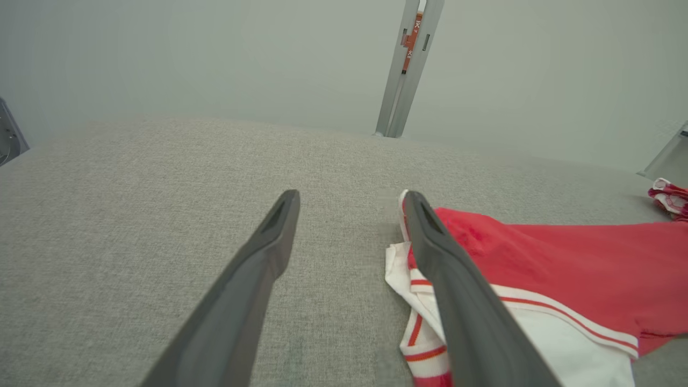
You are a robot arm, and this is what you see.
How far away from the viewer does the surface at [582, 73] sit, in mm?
682mm
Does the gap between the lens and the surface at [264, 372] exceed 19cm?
no
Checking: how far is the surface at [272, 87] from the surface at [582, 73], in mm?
826mm
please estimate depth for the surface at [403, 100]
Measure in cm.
70.2cm
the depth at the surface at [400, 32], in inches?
24.0in
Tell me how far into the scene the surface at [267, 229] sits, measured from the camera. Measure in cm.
8.5cm
